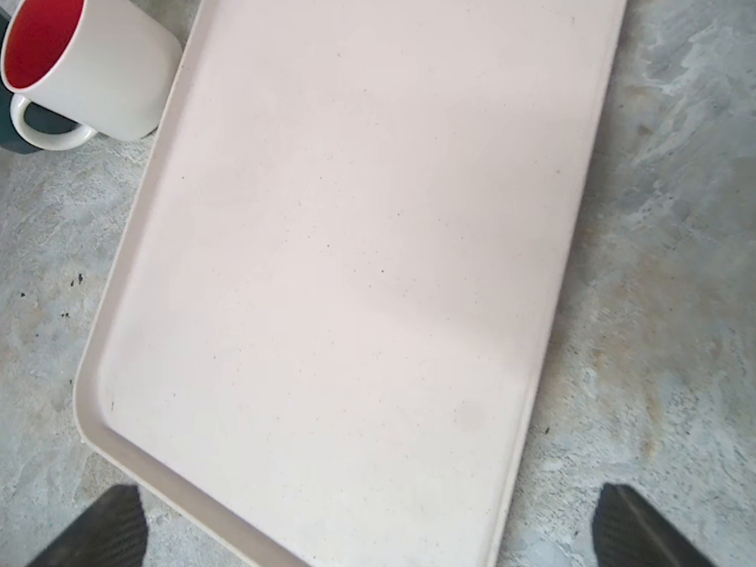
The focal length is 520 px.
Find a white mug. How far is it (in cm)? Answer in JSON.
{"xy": [91, 59], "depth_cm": 32.4}
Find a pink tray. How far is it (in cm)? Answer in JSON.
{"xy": [311, 367], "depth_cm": 26.9}
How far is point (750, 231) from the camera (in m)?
0.20
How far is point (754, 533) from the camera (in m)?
0.17
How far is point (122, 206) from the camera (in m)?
0.38
